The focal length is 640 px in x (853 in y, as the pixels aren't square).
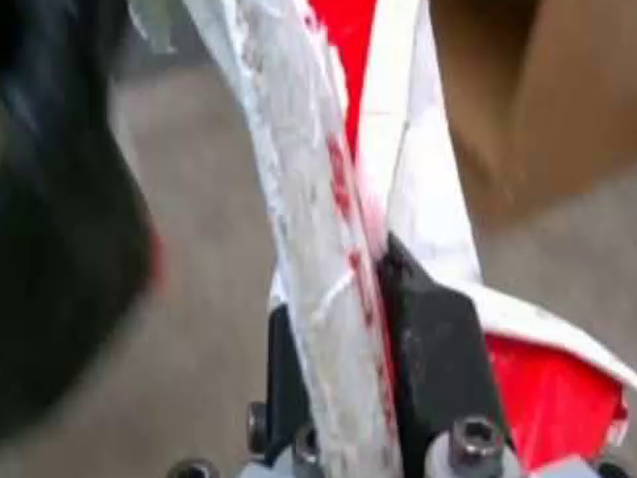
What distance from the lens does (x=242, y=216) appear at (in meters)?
0.744

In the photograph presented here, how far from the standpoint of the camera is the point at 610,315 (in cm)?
73.1

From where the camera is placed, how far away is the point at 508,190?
0.768 m

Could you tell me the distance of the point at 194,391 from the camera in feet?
1.956

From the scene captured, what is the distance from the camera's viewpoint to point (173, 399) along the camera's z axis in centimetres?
58.7

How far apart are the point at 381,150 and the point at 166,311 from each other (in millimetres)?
545

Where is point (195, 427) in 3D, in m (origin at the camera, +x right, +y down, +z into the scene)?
(-0.112, 0.128, 0.574)

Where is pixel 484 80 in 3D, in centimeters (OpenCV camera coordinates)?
(21.6, -15.4, 85.8)

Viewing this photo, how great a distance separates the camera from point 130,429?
0.563 m

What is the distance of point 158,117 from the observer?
0.832 meters

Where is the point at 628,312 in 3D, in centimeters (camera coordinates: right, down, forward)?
(35.1, 6.4, 73.7)

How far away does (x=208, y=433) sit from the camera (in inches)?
22.51

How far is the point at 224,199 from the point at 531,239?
37.3cm

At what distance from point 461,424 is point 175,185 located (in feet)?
2.283

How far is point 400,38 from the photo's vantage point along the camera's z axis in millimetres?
135

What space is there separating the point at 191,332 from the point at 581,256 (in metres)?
0.472

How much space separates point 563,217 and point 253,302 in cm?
41.5
